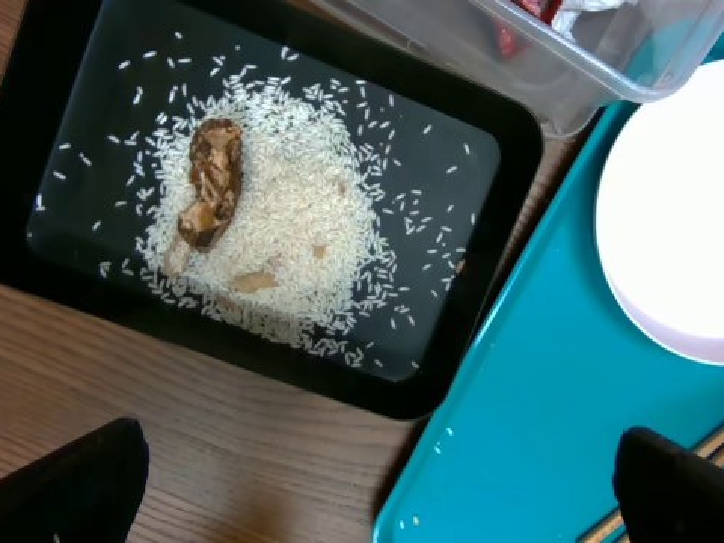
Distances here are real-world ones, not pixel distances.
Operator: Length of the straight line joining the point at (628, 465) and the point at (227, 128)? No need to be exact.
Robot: 25 centimetres.
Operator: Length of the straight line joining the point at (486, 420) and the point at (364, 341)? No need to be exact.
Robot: 10 centimetres.
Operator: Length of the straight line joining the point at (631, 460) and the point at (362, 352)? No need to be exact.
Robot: 22 centimetres.
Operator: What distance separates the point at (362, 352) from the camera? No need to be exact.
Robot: 31 centimetres.
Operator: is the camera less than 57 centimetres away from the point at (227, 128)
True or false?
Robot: True.
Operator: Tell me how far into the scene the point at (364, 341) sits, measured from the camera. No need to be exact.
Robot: 31 centimetres.
